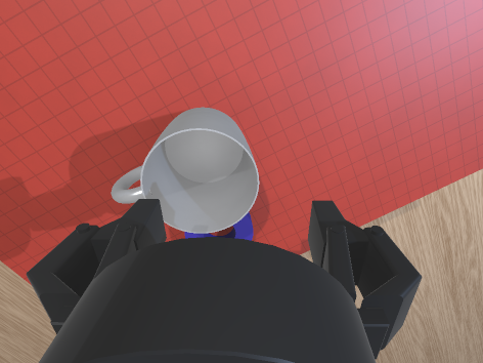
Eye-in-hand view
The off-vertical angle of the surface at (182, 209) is 1 degree.
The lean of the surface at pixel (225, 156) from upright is 90 degrees.
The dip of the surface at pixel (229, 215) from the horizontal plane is 90 degrees.
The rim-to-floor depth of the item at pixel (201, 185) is 3.1 inches.
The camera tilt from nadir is 26 degrees.
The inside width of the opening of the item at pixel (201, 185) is 3.0 inches.
